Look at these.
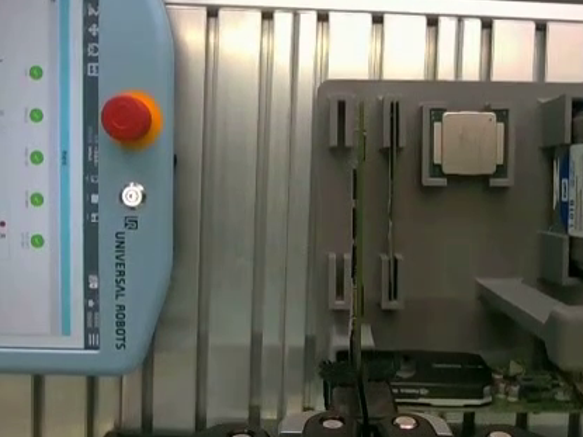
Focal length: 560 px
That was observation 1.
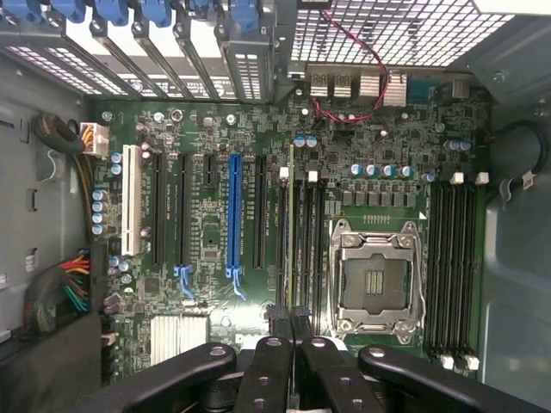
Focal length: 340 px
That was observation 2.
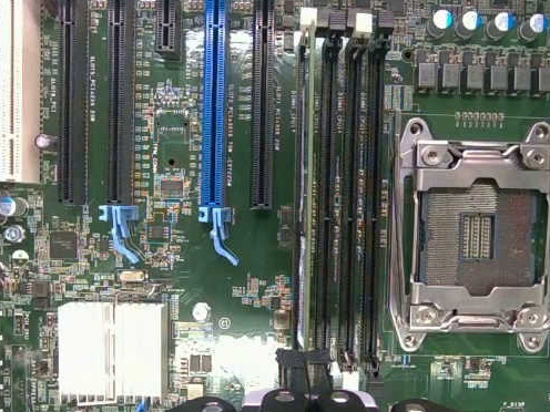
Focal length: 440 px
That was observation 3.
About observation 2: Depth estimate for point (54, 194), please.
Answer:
Roughly 23.8 centimetres
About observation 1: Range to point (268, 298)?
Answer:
Roughly 40.8 centimetres
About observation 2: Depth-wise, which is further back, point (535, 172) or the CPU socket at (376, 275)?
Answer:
The CPU socket at (376, 275)
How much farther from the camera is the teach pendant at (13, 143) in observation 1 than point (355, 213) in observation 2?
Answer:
10.2 centimetres
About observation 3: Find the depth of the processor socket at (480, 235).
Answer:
Roughly 18.9 centimetres
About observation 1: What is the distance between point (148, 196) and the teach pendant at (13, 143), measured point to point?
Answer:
Roughly 9.7 centimetres
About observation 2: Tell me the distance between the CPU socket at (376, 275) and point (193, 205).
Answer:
Roughly 16.0 centimetres
